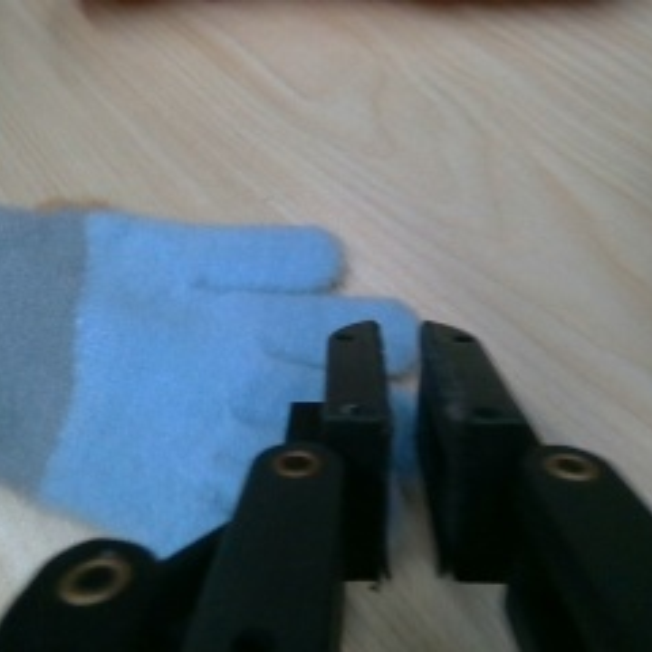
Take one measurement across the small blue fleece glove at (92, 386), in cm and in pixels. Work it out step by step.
Actual size ≈ 6.7 cm
Endpoints: (44, 500), (162, 222)
Apparent size = √((162 - 44)² + (500 - 222)²) = 302 px
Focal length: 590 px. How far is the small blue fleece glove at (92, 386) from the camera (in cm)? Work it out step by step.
Distance = focal length · actual size / apparent size = 590 · 6.7 / 302 = 13.1 cm
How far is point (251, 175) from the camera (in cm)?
15.8
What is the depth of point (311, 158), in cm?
15.9
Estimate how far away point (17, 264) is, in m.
0.13
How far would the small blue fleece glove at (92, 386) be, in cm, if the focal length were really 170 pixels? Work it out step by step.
Distance = focal length · actual size / apparent size = 170 · 6.7 / 302 = 3.8 cm
